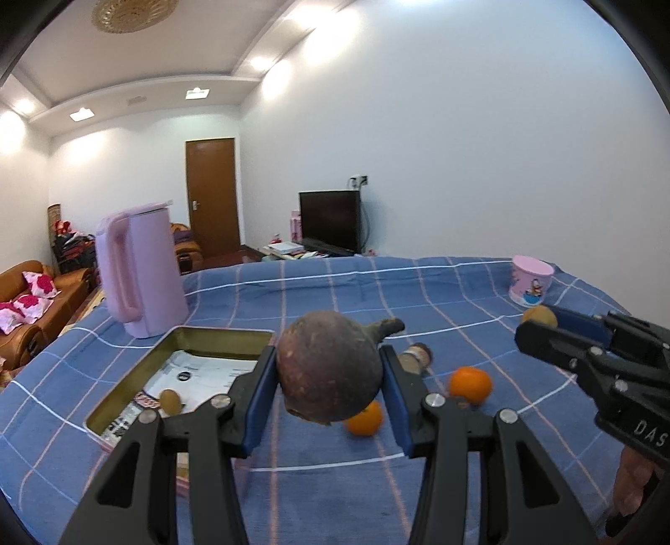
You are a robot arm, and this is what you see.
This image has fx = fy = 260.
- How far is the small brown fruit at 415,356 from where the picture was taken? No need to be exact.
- 10 inches
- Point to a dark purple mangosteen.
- 331,367
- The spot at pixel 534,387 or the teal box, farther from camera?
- can't see any teal box
